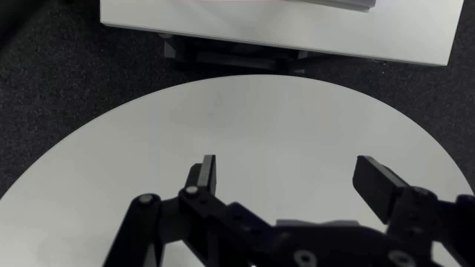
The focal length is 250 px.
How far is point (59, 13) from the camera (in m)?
1.02
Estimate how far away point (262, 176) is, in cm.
49.0
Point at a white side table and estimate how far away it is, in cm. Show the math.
Location: (259, 30)
Edges: (161, 33), (455, 33)
Size in pixels = 455 − 161 = 294 px
Physical size ≈ 52.2 cm
Distance = focal length × physical size ÷ size in pixels = 250 × 52.2 ÷ 294 = 44.4 cm
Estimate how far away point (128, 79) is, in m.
1.10
